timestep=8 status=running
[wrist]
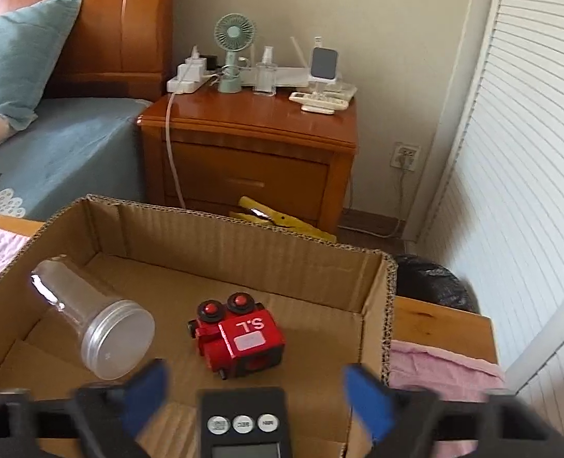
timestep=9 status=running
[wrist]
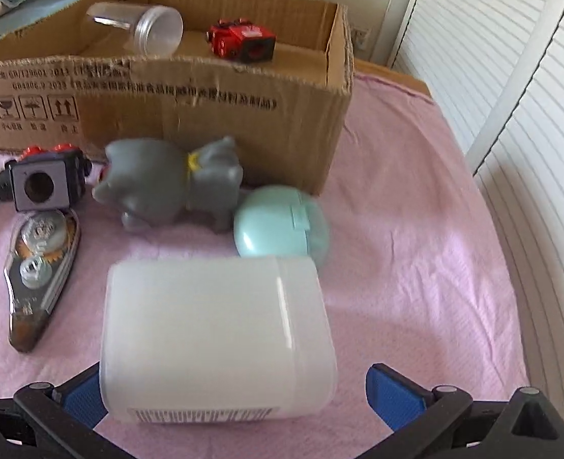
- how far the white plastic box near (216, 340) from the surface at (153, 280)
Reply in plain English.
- The distance separating the white plastic box near (216, 340) and the surface at (153, 280) is roughly 0.034 m.
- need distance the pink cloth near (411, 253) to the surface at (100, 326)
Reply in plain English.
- From the pink cloth near (411, 253) to the surface at (100, 326) it is 0.182 m.
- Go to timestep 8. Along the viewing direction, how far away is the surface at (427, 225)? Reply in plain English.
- The z-distance from the camera to the surface at (427, 225) is 1.237 m.
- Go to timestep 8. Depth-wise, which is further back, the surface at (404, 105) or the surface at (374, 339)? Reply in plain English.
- Out of the surface at (404, 105) and the surface at (374, 339), the one further from the camera is the surface at (404, 105).
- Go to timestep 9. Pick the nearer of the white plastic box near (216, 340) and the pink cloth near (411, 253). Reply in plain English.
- Weighing the white plastic box near (216, 340) against the pink cloth near (411, 253) for camera distance, the nearer is the white plastic box.
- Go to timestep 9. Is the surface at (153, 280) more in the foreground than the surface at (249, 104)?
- yes
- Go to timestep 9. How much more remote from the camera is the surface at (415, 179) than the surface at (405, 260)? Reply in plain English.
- With the surface at (405, 260) set to zero depth, the surface at (415, 179) sits at 0.058 m.
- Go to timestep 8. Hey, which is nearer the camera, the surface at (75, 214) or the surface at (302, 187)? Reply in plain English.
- Of the surface at (75, 214) and the surface at (302, 187), the one in front from the camera's view is the surface at (75, 214).
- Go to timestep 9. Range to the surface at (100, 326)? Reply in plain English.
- Relative to the camera, the surface at (100, 326) sits at a depth of 0.159 m.
